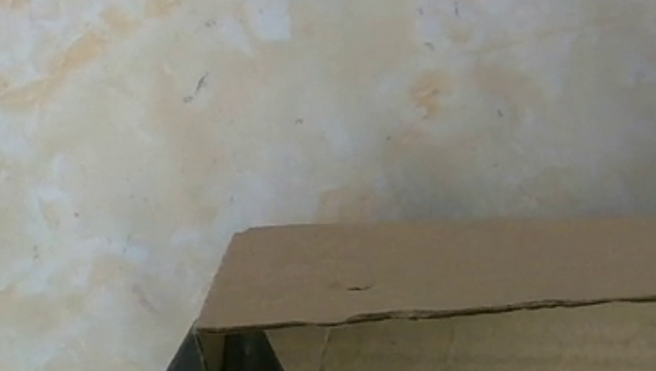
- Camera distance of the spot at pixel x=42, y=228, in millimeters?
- ~238 mm.
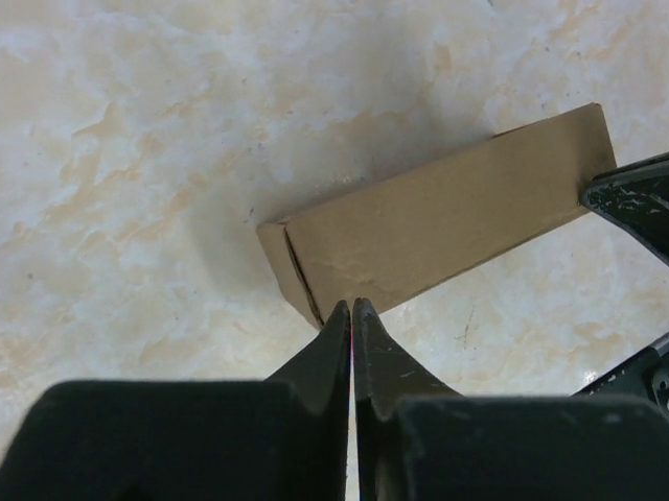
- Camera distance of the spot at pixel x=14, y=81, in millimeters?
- ~238 mm.
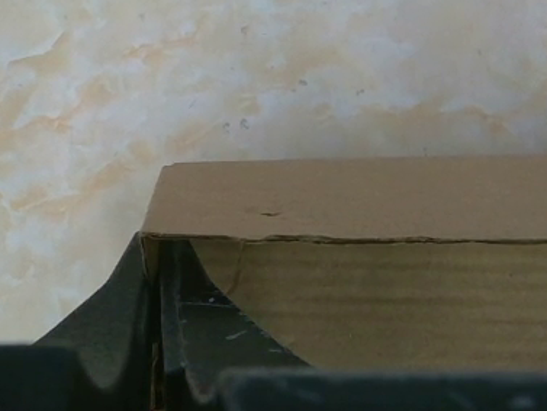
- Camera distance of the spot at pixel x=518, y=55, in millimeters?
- ~257 mm.
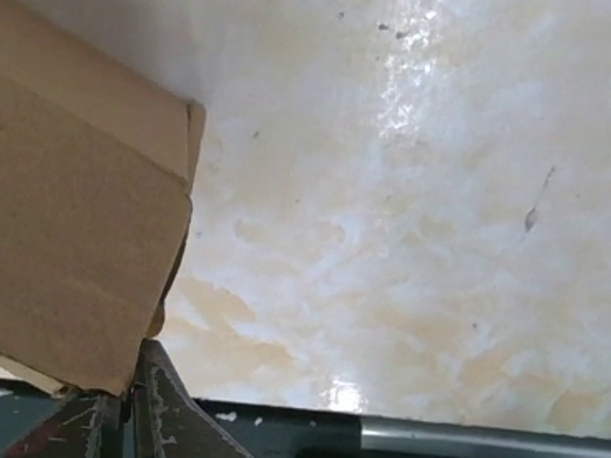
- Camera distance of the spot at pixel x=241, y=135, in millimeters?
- ~230 mm.
